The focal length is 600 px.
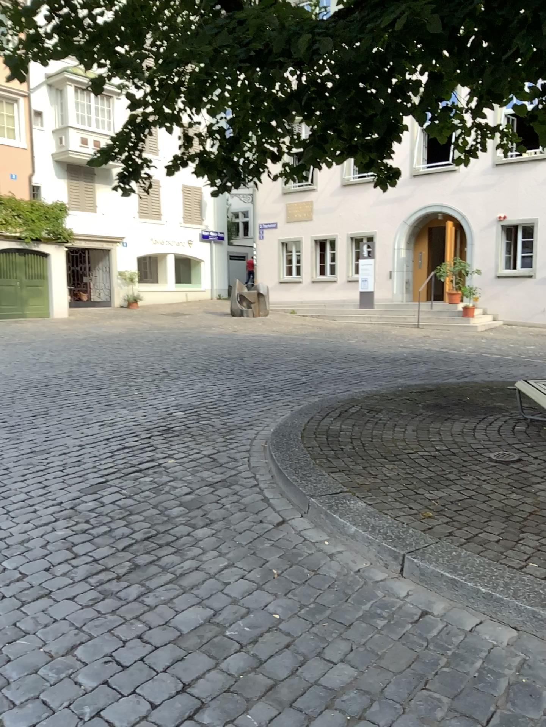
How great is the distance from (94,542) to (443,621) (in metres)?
1.85

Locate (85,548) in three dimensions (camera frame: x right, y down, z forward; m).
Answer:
(-1.00, 0.99, 3.19)

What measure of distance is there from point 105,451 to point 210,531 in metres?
1.75

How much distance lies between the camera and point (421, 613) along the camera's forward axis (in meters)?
2.51

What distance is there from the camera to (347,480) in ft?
12.9

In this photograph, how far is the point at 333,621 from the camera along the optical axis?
2.48m

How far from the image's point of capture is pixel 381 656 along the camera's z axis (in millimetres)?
2260

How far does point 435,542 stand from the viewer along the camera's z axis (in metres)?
2.96

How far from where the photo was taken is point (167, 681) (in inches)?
84.4

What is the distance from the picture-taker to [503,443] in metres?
4.70

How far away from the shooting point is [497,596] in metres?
2.52

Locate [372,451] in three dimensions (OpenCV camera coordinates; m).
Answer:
(0.74, 0.68, 4.54)

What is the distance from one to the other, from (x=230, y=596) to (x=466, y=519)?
1.37 metres

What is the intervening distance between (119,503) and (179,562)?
946mm

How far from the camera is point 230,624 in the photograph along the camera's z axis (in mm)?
2473

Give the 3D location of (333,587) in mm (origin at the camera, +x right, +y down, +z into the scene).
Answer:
(265, 1026, 2734)
